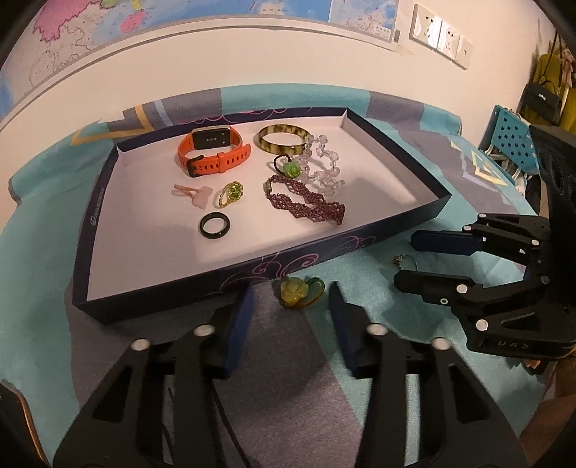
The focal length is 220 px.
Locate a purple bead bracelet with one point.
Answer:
[306,202]

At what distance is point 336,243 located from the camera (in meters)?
0.128

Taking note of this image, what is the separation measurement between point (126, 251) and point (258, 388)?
0.124m

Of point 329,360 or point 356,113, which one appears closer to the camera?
point 329,360

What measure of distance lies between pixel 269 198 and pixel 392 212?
0.108 m

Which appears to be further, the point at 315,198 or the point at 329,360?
the point at 315,198

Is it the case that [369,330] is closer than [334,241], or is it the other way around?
[369,330]

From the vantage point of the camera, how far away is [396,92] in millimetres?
344

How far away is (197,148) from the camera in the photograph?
0.694ft

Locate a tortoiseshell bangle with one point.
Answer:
(284, 143)

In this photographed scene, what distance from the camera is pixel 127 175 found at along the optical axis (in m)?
0.172

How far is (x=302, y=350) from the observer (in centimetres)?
10.9

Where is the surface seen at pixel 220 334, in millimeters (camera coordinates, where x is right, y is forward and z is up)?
(-27, 75, -39)

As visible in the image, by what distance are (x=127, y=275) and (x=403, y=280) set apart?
18.3 centimetres

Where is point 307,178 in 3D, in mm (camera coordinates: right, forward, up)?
(16, 195, 48)

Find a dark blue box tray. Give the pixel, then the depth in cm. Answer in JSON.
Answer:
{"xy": [317, 256], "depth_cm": 13.3}

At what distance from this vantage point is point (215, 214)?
0.510 feet

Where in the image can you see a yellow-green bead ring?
(232, 193)

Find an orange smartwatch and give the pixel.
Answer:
(212,151)

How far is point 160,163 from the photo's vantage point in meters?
0.191

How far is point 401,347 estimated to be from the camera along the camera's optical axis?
6.3 centimetres

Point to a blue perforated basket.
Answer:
[515,140]

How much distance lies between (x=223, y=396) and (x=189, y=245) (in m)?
0.098
